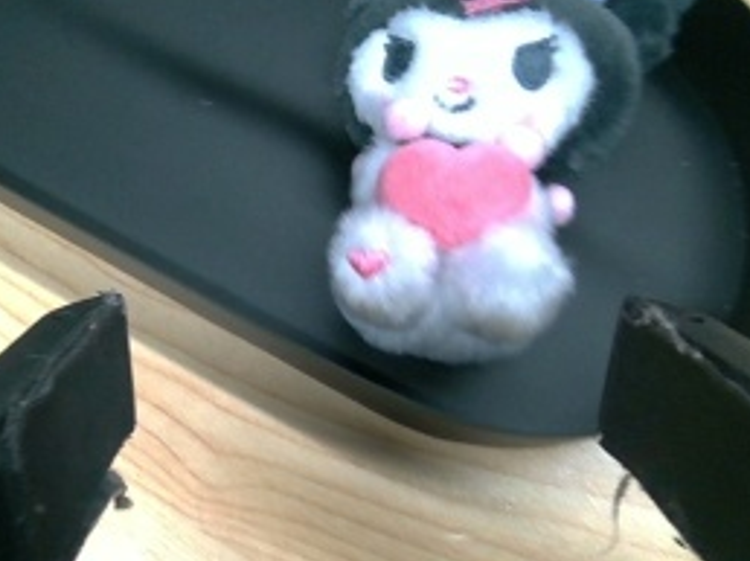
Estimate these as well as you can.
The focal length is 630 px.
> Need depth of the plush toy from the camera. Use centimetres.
14.2 centimetres
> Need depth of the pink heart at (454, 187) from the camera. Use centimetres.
12.9 centimetres
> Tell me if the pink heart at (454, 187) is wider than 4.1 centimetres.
nope
